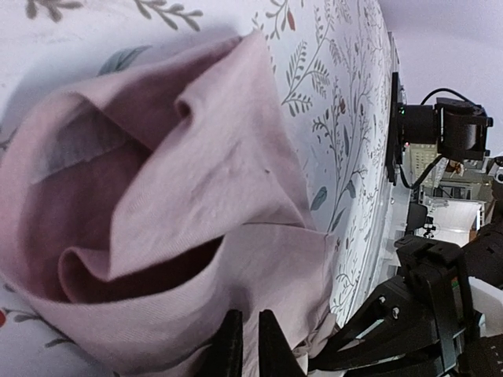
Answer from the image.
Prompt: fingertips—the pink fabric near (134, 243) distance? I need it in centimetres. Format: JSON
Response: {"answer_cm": 5.9}

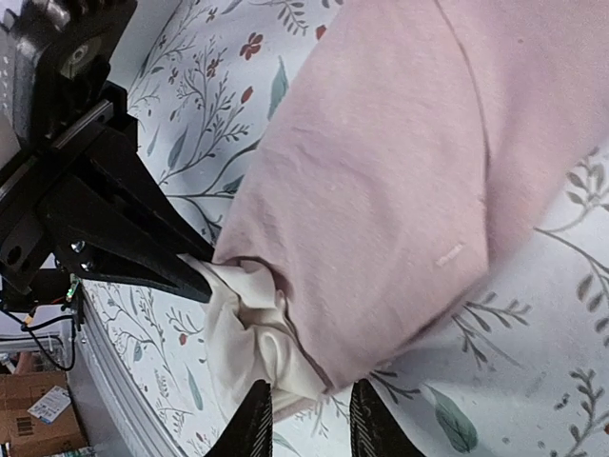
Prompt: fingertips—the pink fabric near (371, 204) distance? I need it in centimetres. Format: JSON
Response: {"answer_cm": 6.2}

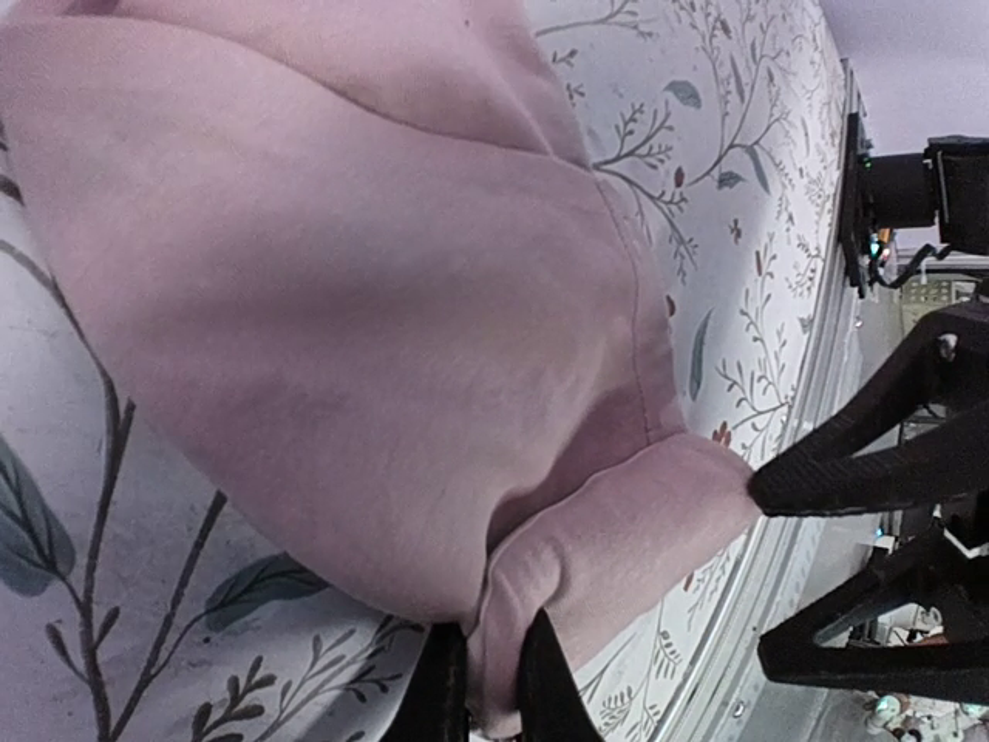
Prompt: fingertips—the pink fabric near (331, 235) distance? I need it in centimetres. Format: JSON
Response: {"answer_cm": 7.7}

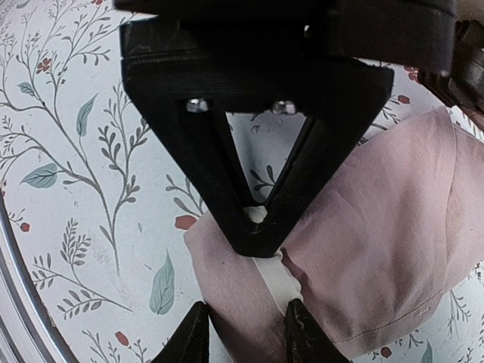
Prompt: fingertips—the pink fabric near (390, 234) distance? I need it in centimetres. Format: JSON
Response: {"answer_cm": 7.4}

